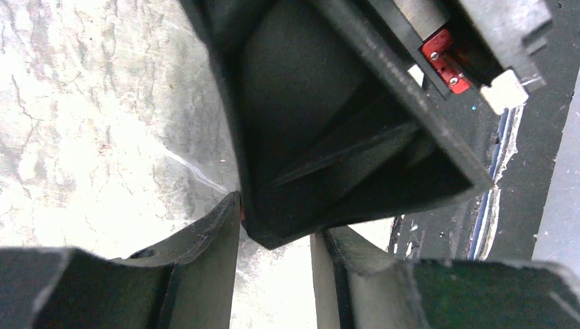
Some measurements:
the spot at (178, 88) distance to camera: 139 mm.
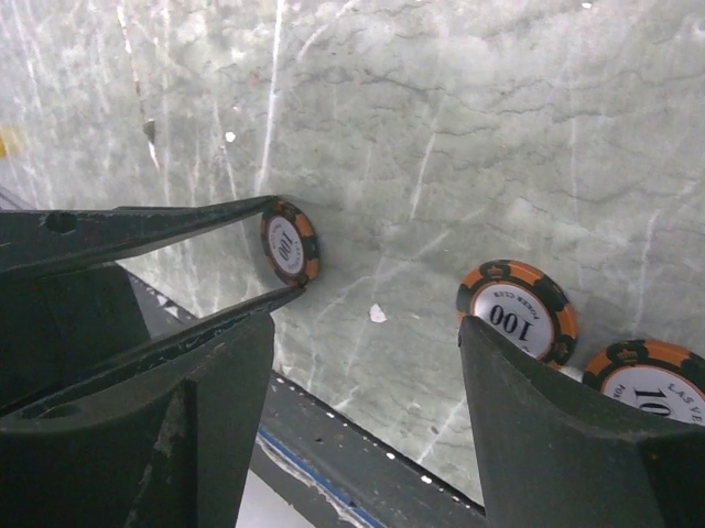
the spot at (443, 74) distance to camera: 134 mm.
